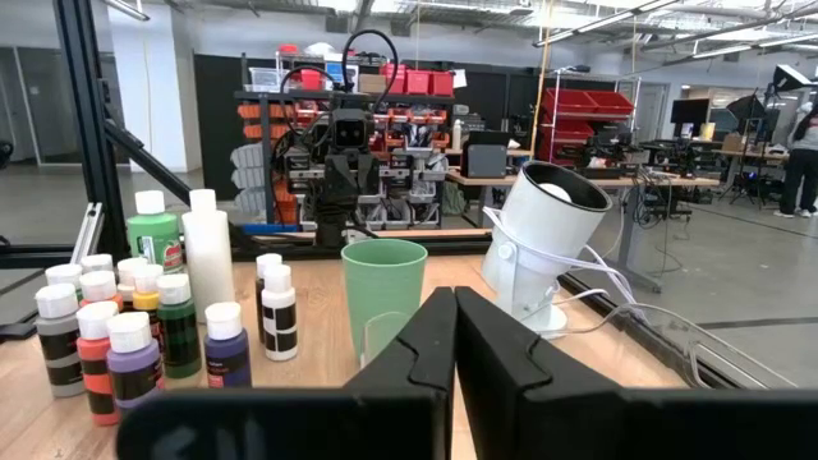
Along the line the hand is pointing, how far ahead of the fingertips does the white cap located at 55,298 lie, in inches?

8.6 inches

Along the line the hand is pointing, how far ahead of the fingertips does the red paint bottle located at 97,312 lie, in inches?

7.5 inches

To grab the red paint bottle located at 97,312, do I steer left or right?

left

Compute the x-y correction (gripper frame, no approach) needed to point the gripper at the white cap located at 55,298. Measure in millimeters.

318 millimeters to the left, 122 millimeters down

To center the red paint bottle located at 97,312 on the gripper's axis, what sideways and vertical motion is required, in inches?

10.3 inches to the left, 4.7 inches down

